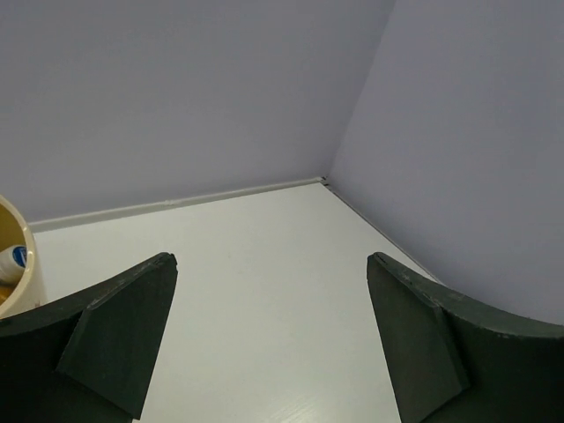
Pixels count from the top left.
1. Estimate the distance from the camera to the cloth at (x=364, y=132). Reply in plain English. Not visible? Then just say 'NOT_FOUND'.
NOT_FOUND
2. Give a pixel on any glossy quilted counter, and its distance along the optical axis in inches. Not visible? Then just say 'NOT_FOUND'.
NOT_FOUND
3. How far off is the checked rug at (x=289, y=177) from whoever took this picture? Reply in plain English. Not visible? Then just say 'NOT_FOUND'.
NOT_FOUND
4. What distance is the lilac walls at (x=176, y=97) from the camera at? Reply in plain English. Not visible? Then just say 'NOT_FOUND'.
It's about 28 in away.
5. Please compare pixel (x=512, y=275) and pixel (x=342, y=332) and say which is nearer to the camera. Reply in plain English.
The nearer one is pixel (x=342, y=332).
